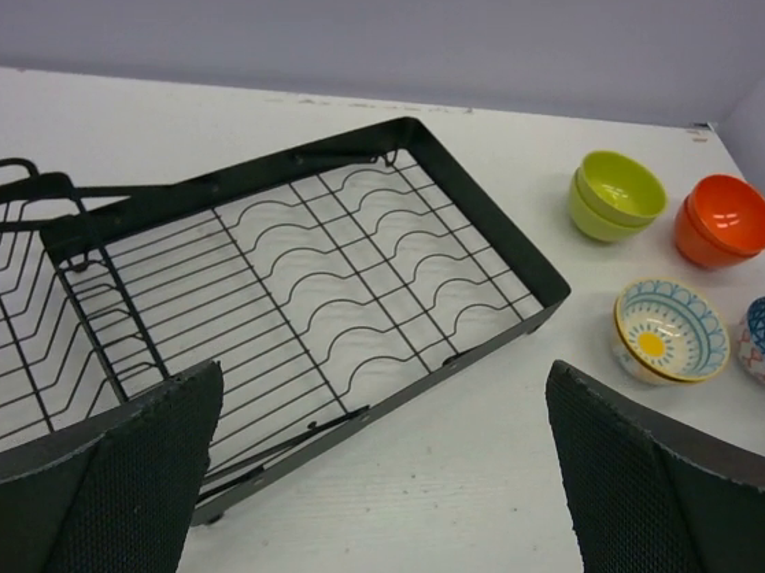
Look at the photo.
Input: How far must the end effector move forward until its tips are level with the dish rack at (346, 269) in inches?
Output: 12.6
Input: Give the lateral move that would center the gripper on the dish rack. In inches, please. Use signs: + is right.
Output: -2.1
